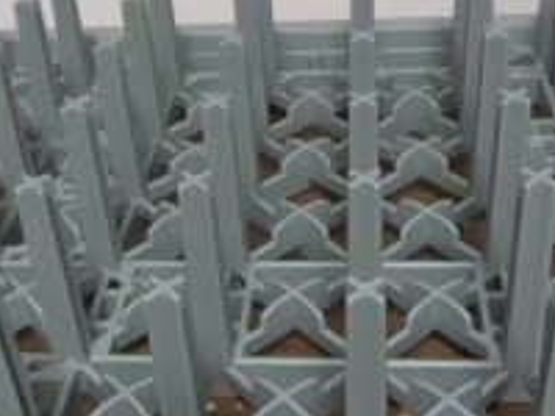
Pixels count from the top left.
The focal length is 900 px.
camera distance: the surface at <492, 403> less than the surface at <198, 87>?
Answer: yep
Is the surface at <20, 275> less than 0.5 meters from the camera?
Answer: yep
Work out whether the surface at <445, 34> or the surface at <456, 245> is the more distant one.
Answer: surface at <445, 34>
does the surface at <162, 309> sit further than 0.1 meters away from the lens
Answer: yep
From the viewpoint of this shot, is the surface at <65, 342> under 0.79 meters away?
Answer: yep
